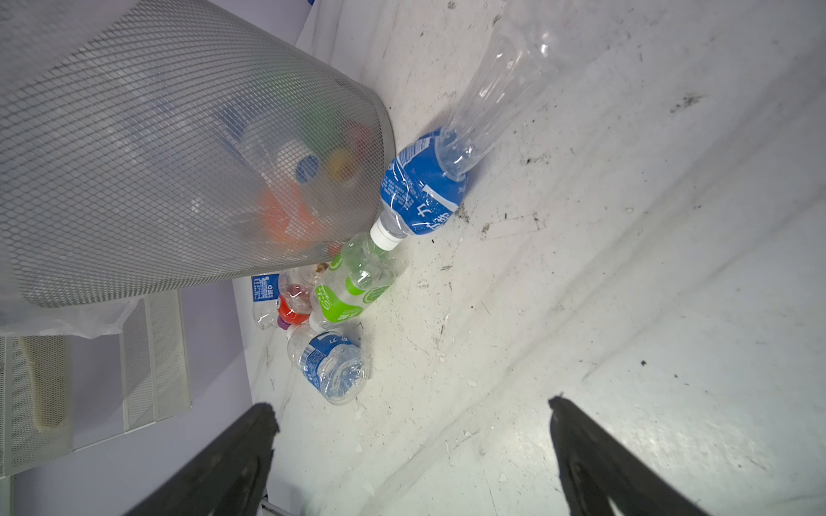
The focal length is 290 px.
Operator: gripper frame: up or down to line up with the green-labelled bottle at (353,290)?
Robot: Go down.
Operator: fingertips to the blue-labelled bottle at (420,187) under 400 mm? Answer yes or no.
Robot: yes
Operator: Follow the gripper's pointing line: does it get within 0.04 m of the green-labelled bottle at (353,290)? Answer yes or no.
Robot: no
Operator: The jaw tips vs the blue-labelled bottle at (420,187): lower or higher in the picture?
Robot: In the picture, the jaw tips appear lower than the blue-labelled bottle at (420,187).
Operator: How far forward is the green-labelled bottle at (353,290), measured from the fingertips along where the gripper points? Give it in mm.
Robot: 185 mm or so.
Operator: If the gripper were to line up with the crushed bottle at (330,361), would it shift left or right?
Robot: That's left.
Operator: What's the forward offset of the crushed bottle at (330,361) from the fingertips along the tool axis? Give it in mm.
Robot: 186 mm.
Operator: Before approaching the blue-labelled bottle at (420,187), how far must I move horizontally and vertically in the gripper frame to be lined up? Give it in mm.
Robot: Move 12 mm right and 26 mm up.
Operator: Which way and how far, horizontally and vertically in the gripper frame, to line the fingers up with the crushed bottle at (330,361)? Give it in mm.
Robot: The gripper should go 87 mm left and 173 mm down.
